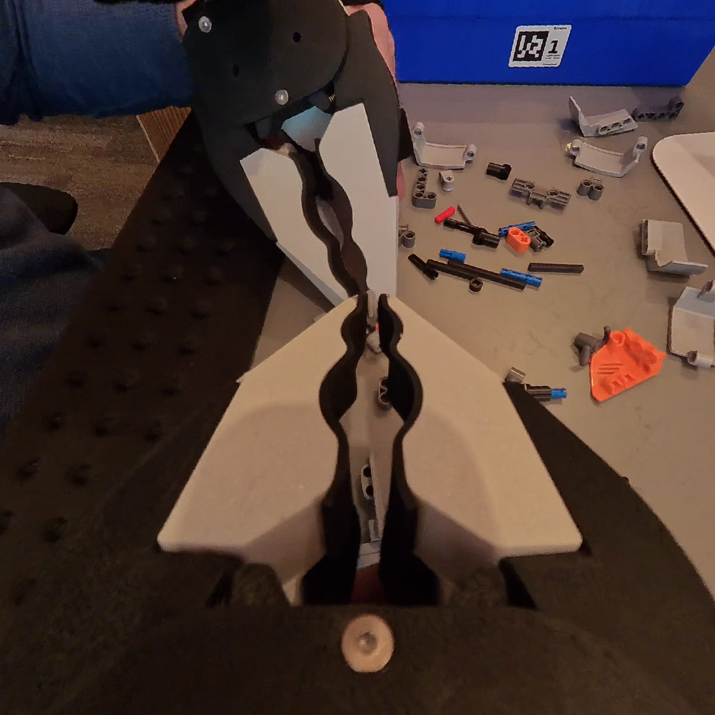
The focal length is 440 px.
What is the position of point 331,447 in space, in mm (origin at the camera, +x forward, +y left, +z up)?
(80, 4, -16)

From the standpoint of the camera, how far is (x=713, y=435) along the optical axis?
0.667 ft

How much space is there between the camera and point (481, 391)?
0.092 m

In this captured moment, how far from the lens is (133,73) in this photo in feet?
1.031

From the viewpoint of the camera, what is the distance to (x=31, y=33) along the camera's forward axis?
30.4 cm

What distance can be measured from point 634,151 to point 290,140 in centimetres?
23.2

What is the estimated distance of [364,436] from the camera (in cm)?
21.4

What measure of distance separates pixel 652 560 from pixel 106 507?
82 mm

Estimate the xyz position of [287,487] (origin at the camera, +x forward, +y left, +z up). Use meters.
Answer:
(0.073, 0.011, -0.021)

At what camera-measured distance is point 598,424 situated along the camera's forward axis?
20.9 cm

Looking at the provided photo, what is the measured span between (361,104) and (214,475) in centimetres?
17.1

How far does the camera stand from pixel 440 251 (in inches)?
10.38

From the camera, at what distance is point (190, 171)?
287 millimetres

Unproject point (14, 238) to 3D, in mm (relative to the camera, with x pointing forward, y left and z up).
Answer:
(283, 215, 76)

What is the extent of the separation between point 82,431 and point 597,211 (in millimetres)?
318

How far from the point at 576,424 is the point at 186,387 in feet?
0.614

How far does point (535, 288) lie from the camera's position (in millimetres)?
252

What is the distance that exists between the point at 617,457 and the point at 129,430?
22.2 centimetres
